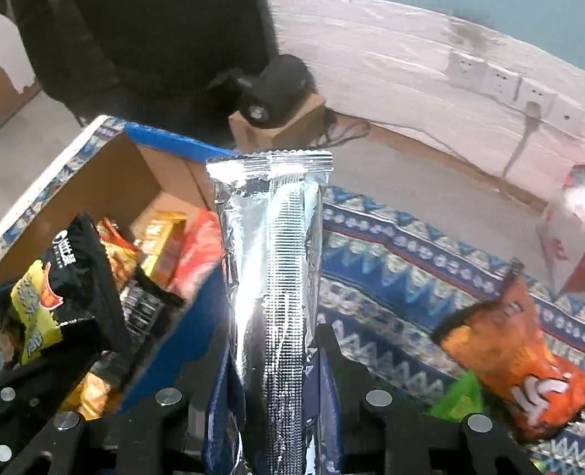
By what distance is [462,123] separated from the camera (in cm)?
73.8

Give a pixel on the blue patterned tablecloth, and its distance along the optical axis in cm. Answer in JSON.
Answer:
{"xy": [398, 268], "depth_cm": 30.4}

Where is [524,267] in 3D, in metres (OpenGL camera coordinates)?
(0.562, -0.067, -0.680)

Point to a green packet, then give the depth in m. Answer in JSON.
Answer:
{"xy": [459, 397], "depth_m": 0.214}

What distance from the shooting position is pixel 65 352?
11.9 centimetres

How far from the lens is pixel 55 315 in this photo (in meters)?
0.119

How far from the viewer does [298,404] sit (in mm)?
94

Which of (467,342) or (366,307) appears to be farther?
(366,307)

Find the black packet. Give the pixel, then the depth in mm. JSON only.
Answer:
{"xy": [68, 279], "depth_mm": 132}

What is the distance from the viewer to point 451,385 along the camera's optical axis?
252 mm

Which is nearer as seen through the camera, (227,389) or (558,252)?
(227,389)

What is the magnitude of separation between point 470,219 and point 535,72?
0.397 m

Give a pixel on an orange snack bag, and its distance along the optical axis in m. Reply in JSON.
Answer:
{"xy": [525, 361], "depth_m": 0.185}

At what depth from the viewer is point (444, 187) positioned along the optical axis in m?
0.824

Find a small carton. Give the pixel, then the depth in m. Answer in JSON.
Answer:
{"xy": [280, 135], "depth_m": 0.860}

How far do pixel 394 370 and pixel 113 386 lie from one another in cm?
23.0

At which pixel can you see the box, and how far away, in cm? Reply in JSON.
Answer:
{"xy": [101, 180], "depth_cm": 34.2}

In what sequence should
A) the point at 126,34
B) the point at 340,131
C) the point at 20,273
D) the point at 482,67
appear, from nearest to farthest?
the point at 20,273 < the point at 126,34 < the point at 482,67 < the point at 340,131

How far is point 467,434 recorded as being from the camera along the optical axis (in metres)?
0.061

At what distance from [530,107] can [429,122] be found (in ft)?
0.937

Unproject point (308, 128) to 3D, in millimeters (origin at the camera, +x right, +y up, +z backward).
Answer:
(46, 307, -926)

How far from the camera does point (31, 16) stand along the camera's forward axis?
0.446 meters

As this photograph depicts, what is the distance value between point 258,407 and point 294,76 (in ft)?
2.984
